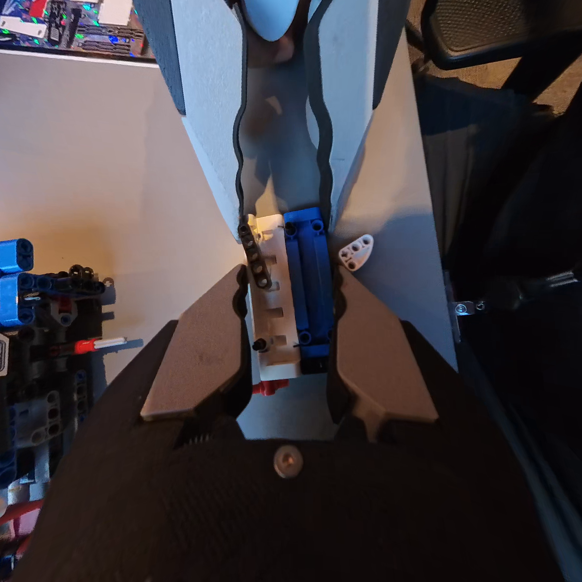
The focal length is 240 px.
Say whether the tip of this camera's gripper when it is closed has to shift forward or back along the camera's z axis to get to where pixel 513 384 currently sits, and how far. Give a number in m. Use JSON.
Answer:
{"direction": "forward", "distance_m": 0.060}

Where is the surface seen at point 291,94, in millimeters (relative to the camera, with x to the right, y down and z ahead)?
(0, -136, 169)

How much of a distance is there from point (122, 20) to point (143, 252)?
6.85 inches

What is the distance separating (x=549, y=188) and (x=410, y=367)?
192 millimetres

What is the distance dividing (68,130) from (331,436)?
0.862ft

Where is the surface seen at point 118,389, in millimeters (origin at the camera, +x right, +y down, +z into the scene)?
(-48, 27, 68)

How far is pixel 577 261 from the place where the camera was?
149 mm

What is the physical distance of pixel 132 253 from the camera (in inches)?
6.15

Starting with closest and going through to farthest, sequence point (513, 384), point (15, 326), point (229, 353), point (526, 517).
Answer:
point (526, 517) < point (229, 353) < point (15, 326) < point (513, 384)

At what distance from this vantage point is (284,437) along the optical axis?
0.467ft

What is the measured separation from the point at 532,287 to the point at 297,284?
16.7 cm

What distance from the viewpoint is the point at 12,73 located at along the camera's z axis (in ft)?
0.563

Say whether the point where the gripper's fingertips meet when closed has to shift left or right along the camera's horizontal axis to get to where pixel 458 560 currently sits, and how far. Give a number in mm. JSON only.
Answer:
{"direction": "right", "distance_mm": 27}

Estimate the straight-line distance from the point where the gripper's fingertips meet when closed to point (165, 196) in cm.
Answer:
9.5

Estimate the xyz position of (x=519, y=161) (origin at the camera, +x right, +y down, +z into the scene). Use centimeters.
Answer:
(23.2, -13.2, 24.8)

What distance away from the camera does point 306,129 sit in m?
0.166

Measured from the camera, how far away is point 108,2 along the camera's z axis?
17.8 cm

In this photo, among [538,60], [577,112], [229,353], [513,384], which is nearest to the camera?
[229,353]

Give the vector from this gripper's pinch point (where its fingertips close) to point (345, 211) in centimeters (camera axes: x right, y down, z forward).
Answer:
(3.6, -3.7, 0.7)

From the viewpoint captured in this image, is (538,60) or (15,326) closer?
(15,326)

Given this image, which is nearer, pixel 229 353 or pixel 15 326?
pixel 229 353

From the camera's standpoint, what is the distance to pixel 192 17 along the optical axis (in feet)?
0.287

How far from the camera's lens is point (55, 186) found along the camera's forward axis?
16.2 centimetres

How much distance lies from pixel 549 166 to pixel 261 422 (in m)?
0.256

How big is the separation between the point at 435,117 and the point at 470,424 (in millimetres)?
332

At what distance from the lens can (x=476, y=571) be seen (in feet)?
0.123

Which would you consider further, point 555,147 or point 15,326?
point 555,147
